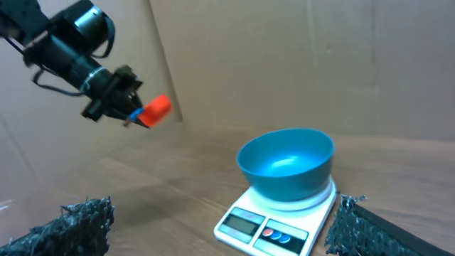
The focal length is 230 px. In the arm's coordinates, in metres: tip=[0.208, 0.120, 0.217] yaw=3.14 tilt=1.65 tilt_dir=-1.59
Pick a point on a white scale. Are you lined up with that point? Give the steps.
White scale: at (264, 229)
Spot straight below the gripper: below the picture
Error right in the picture ≈ 0.013 m
Error up in the picture ≈ 0.204 m
Picture right, in the arm's axes = (cos(yaw), sin(yaw)) = (cos(3.14), sin(3.14)) = (-1.000, 0.002)
Picture up, in the arm's axes = (-sin(yaw), cos(yaw)) = (-0.002, -1.000)
Move = error right * picture right + error up * picture up = 0.013 * (-1.000, 0.002) + 0.204 * (-0.002, -1.000) = (-0.013, -0.204) m
Target = tip + move = (0.208, 0.120) + (-0.013, -0.204) = (0.195, -0.084) m
Length of the move = sqrt((-0.013)^2 + (-0.204)^2) = 0.204 m
Lined up (within 0.02 m)? 0.204 >= 0.02, so no
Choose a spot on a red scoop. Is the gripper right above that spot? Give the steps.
Red scoop: at (157, 107)
Spot straight below the gripper: below the picture
Error right in the picture ≈ -0.122 m
Error up in the picture ≈ 0.302 m
Picture right, in the arm's axes = (cos(yaw), sin(yaw)) = (cos(3.14), sin(3.14)) = (-1.000, 0.002)
Picture up, in the arm's axes = (-sin(yaw), cos(yaw)) = (-0.002, -1.000)
Move = error right * picture right + error up * picture up = -0.122 * (-1.000, 0.002) + 0.302 * (-0.002, -1.000) = (0.121, -0.302) m
Target = tip + move = (0.208, 0.120) + (0.121, -0.302) = (0.329, -0.182) m
Length of the move = sqrt(0.121^2 + (-0.302)^2) = 0.325 m
Lined up (within 0.02 m)? 0.325 >= 0.02, so no
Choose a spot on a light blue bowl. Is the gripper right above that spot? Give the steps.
Light blue bowl: at (286, 163)
Spot straight below the gripper: below the picture
Error right in the picture ≈ 0.081 m
Error up in the picture ≈ 0.340 m
Picture right, in the arm's axes = (cos(yaw), sin(yaw)) = (cos(3.14), sin(3.14)) = (-1.000, 0.002)
Picture up, in the arm's axes = (-sin(yaw), cos(yaw)) = (-0.002, -1.000)
Move = error right * picture right + error up * picture up = 0.081 * (-1.000, 0.002) + 0.340 * (-0.002, -1.000) = (-0.082, -0.340) m
Target = tip + move = (0.208, 0.120) + (-0.082, -0.340) = (0.126, -0.220) m
Length of the move = sqrt((-0.082)^2 + (-0.340)^2) = 0.350 m
Lined up (within 0.02 m)? 0.350 >= 0.02, so no
